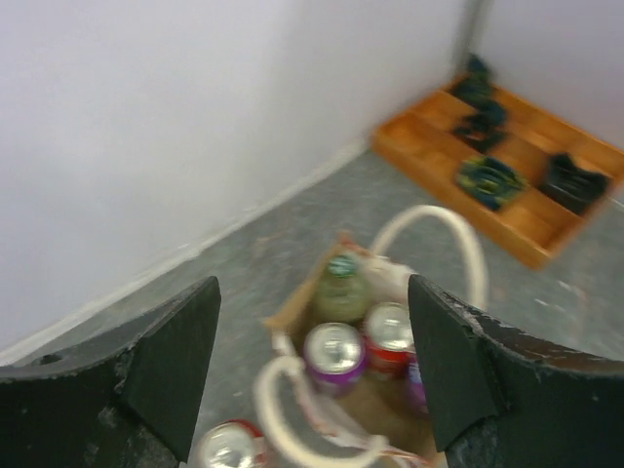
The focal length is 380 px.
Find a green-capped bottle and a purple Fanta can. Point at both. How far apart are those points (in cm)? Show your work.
Green-capped bottle: pixel (343, 292), depth ≈ 40.7 cm
Purple Fanta can: pixel (416, 397), depth ≈ 40.1 cm
Difference in the image plane ≈ 13.6 cm
Depth difference = 40.7 − 40.1 = 0.6 cm
Distance = √(difference in the image plane² + depth difference²) = √(13.6² + 0.6²) = 13.6 cm
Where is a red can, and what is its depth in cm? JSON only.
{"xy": [388, 338], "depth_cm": 39.6}
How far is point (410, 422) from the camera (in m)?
0.450
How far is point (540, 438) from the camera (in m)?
0.062
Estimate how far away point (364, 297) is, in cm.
42.1
